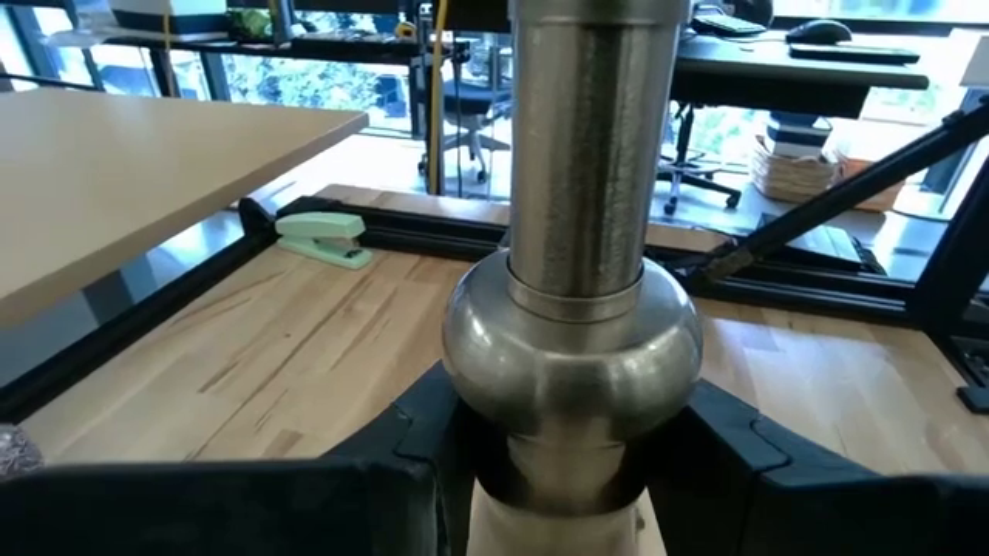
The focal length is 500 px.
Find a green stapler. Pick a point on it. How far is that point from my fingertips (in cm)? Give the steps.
Where the fingertips would meet: pixel (545, 369), depth ≈ 11.0 cm
Green stapler: pixel (317, 233), depth ≈ 59.7 cm
Ahead = object depth - fingertip depth = 59.7 - 11.0 = 48.7 cm
Right of the fingertips ≈ -22.7 cm
Down from the fingertips ≈ -7.7 cm
Total distance = sqrt(ahead^2 + right^2 + down^2) = sqrt(48.7^2 + (-22.7)^2 + (-7.7)^2) = 54.3 cm
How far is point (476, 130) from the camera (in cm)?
264.2
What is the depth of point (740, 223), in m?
2.58
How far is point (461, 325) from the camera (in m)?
0.08
